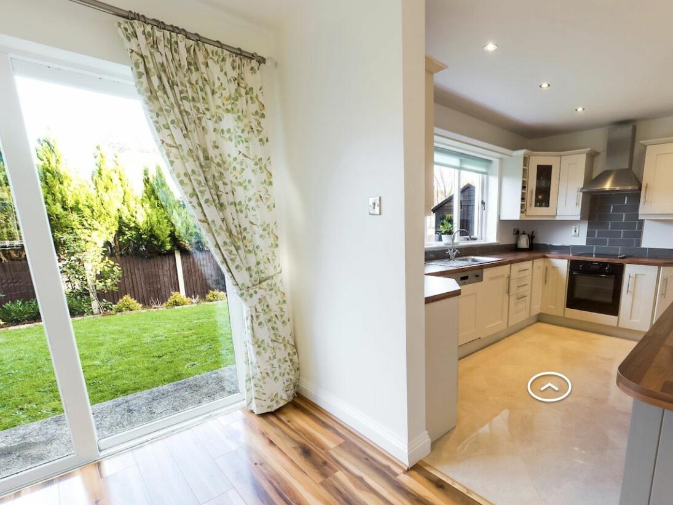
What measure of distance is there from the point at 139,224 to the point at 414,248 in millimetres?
1567

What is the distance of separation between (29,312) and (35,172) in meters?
0.64

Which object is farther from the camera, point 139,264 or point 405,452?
point 139,264

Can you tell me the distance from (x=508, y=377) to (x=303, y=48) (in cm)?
256

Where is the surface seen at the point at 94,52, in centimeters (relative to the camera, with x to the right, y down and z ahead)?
(-97, -88, 202)

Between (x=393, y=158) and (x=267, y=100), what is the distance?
1163 millimetres

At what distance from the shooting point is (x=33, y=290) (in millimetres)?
2045

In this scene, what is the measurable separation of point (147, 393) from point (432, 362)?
1712 millimetres

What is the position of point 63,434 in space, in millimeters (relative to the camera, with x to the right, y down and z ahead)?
(-1244, 943, 2125)

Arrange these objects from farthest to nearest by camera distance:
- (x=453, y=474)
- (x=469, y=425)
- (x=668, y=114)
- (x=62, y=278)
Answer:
(x=668, y=114) > (x=62, y=278) > (x=469, y=425) > (x=453, y=474)

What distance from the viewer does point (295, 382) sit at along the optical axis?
244 cm

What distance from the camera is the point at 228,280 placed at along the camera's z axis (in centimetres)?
226

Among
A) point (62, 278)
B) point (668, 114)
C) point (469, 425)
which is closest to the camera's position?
point (469, 425)

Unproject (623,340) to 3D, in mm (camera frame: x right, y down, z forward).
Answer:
(2979, 906, 2606)

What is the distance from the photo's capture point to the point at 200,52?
6.90 feet

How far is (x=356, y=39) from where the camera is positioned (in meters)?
1.64

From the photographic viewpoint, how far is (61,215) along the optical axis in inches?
83.4

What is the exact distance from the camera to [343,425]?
2006 mm

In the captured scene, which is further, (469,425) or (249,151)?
(249,151)

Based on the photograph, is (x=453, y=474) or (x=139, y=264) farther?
(x=139, y=264)

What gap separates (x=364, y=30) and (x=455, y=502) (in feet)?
7.05

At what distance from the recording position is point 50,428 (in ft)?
6.91

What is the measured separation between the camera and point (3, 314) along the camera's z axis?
201 centimetres
